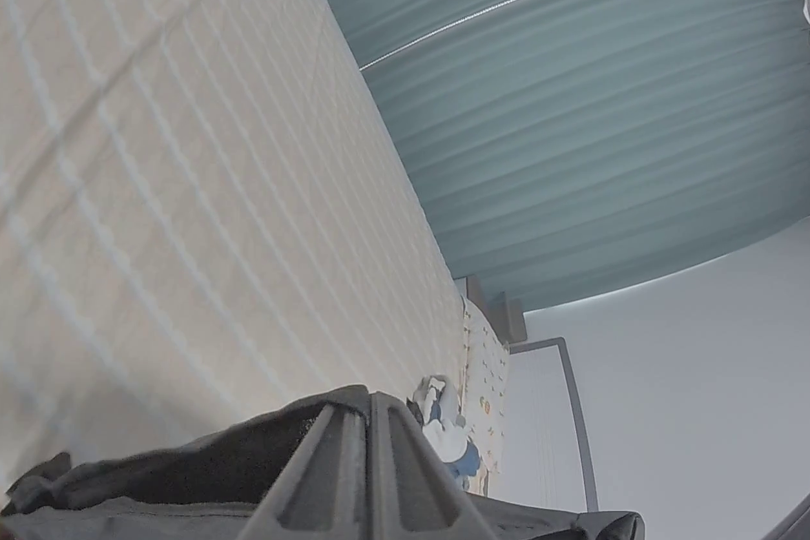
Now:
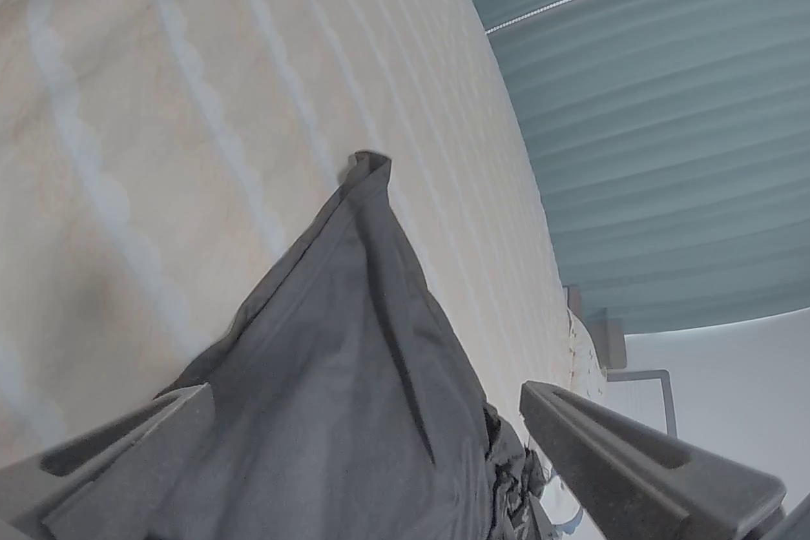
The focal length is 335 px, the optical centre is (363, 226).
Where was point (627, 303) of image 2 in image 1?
[523, 284]
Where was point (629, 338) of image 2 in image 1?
[528, 315]
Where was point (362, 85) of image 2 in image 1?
[228, 153]
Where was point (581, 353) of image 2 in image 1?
[476, 329]
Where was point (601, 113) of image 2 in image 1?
[472, 125]
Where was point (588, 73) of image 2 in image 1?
[457, 93]
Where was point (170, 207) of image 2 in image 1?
[129, 236]
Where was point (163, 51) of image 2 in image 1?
[116, 162]
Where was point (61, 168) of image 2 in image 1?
[83, 222]
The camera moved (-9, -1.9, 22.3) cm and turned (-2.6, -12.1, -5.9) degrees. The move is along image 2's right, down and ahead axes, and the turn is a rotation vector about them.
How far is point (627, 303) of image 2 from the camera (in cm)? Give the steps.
Match in image 1: (523, 284)
Lens distortion: too large to triangulate
Depth by eye: about 145.9 cm
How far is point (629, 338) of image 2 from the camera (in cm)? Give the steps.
Match in image 1: (528, 315)
Lens distortion: too large to triangulate
Depth by eye: about 148.0 cm
